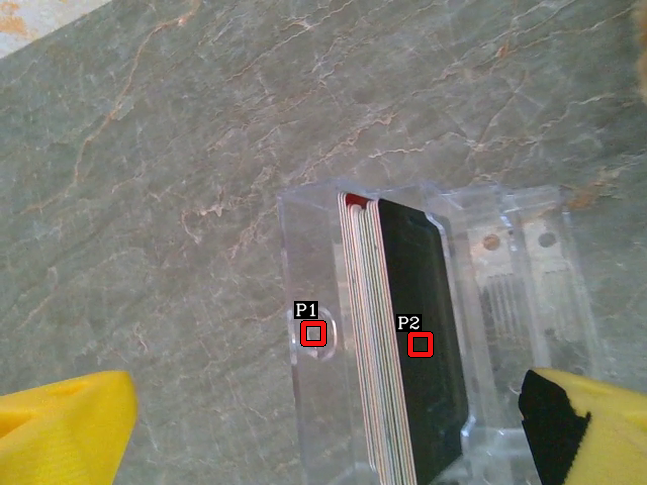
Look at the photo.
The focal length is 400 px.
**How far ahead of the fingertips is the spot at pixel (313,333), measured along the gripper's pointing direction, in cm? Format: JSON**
{"value_cm": 11.6}

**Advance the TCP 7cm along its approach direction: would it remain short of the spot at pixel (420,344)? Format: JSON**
{"value": false}

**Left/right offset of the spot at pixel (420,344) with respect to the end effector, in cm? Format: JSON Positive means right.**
{"right_cm": 3.1}

